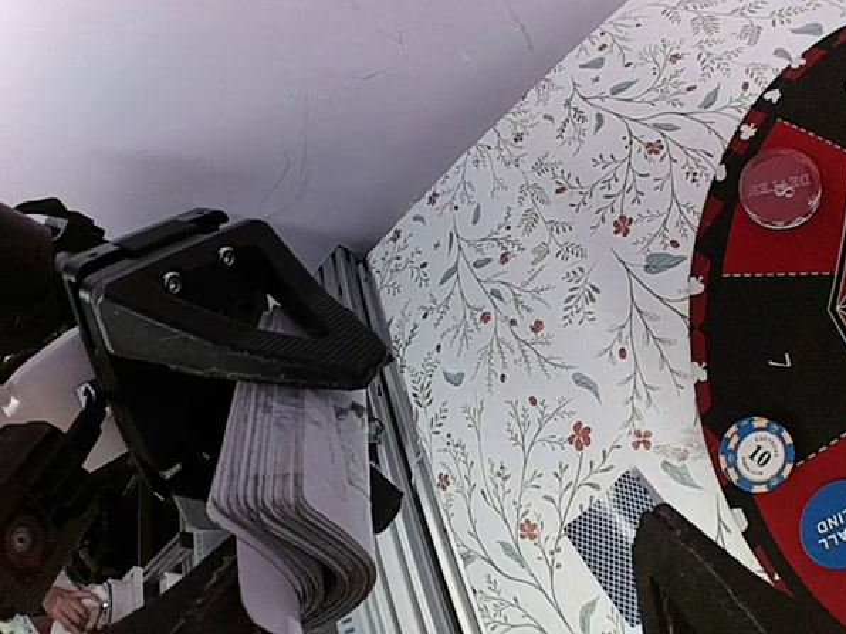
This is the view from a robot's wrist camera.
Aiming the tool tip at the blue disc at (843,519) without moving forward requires 20.3cm to the right and 9.7cm down.
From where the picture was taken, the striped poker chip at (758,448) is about 21.8cm away.
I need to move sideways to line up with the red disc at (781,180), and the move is 21.8cm to the right.
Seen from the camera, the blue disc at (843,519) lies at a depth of 17.8cm.
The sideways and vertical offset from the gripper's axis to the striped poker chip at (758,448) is 16.3cm to the right and 8.3cm down.
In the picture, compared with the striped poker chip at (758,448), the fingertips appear lower.
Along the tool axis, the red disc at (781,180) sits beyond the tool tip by 21.2cm.
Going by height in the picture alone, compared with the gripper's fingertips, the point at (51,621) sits lower.
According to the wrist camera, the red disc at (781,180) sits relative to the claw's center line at 4.0cm up.
